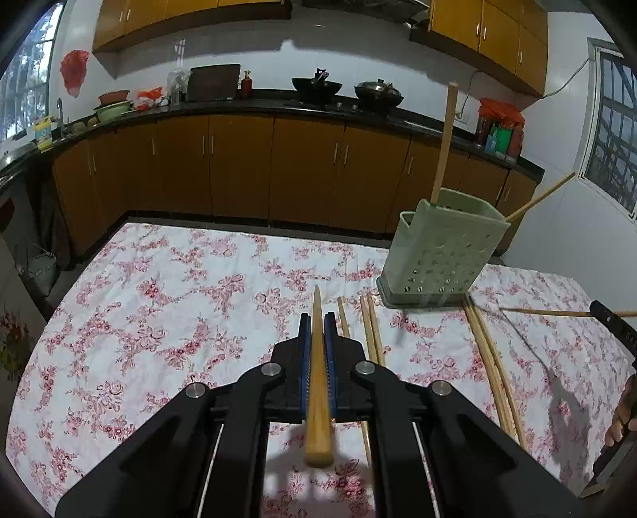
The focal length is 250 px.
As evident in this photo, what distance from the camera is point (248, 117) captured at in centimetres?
113.2

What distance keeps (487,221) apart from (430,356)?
6.49 inches

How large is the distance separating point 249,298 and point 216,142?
4.170 ft

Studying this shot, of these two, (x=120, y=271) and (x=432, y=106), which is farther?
(x=432, y=106)

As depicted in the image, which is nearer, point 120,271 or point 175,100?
point 120,271

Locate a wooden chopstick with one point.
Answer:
(317, 371)

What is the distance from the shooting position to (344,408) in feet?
0.21

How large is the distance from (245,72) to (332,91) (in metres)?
0.72

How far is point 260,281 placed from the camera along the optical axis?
0.30 m

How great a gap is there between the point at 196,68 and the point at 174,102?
1.059 ft

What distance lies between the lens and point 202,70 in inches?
51.19

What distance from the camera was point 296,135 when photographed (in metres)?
1.21

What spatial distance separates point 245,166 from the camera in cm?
131.2

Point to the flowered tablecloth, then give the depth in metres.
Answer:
(167, 311), 0.242 metres

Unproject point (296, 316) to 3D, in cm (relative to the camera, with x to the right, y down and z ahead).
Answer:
(-2.4, 6.5, 27.1)

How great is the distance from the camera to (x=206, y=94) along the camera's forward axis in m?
1.41

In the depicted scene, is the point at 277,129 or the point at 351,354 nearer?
the point at 351,354

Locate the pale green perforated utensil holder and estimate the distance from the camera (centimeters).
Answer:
(442, 259), 25.4 centimeters

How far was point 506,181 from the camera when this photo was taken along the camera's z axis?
1288 millimetres

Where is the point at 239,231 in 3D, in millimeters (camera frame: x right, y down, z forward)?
(-500, -176, 1521)
